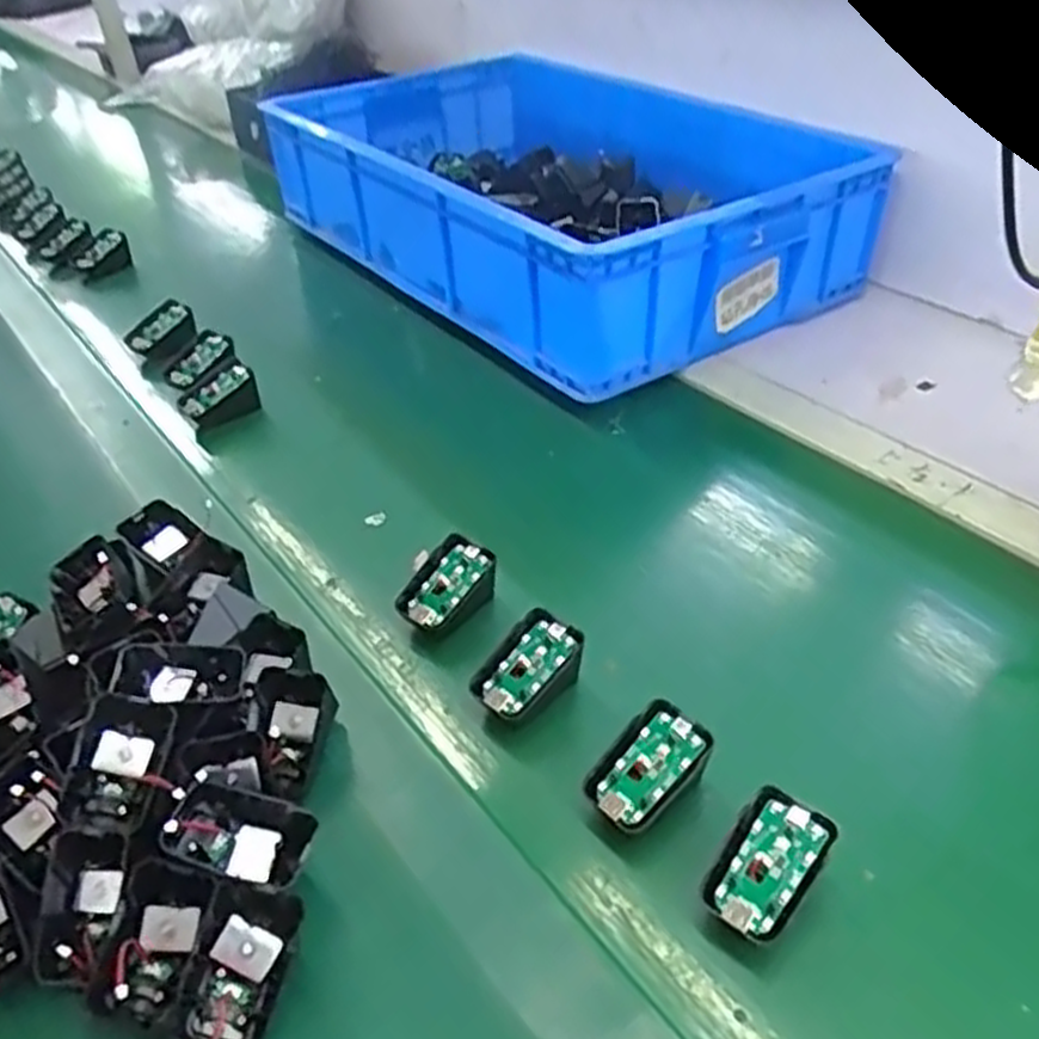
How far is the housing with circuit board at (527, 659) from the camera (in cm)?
55.7
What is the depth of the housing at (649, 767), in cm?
49.4
